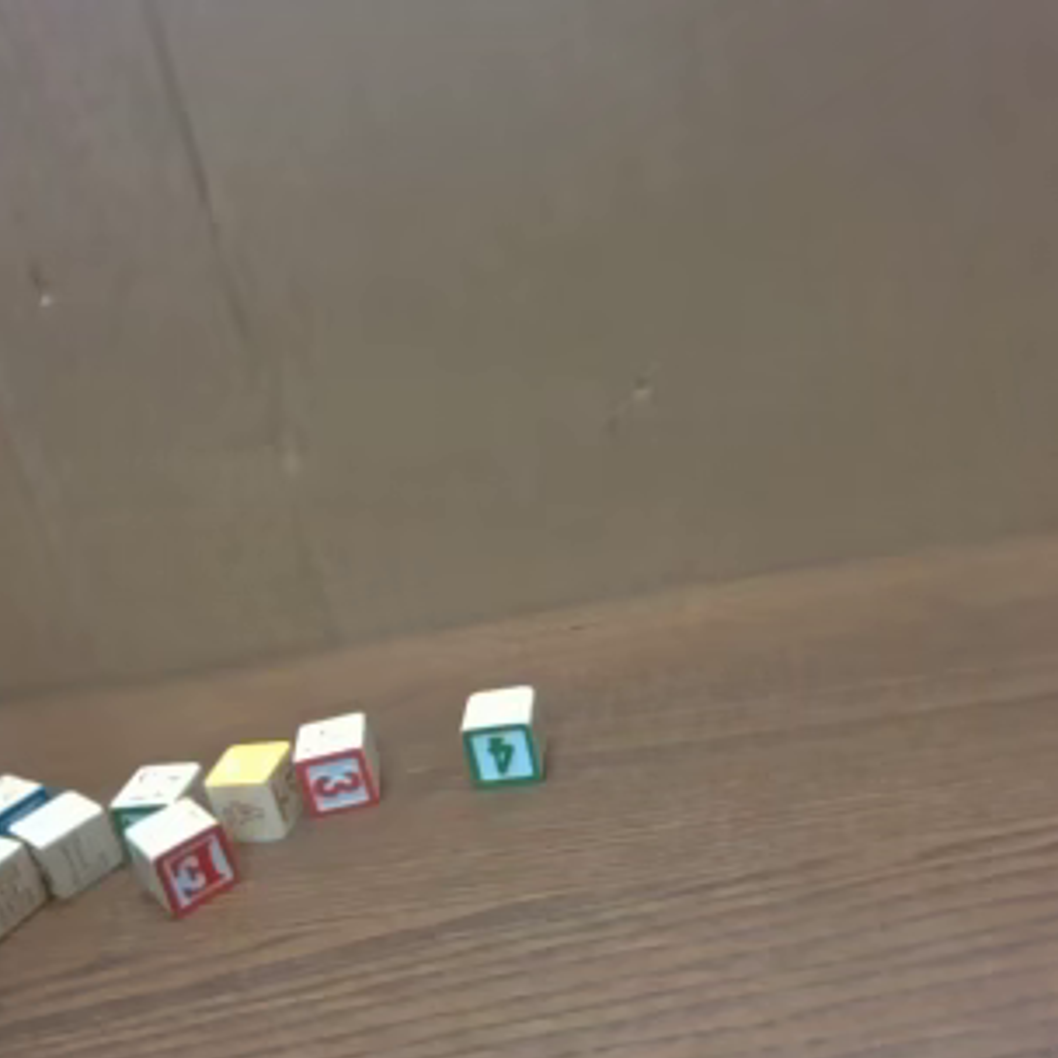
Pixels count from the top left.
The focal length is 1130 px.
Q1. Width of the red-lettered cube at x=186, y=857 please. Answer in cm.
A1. 3.5 cm

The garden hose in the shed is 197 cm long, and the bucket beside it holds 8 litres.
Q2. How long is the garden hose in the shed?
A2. 197 cm

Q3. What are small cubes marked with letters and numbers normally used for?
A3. Children's play and early learning

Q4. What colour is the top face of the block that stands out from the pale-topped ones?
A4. Yellow

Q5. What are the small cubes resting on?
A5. The small cubes are resting on a brown wood-grain surface.

